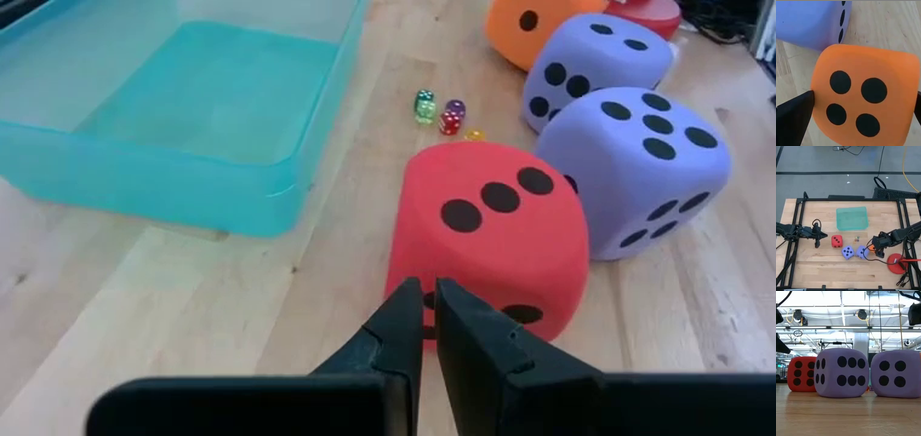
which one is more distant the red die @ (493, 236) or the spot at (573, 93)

the spot at (573, 93)

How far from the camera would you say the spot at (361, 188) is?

~271 millimetres

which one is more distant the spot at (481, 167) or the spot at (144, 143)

the spot at (144, 143)

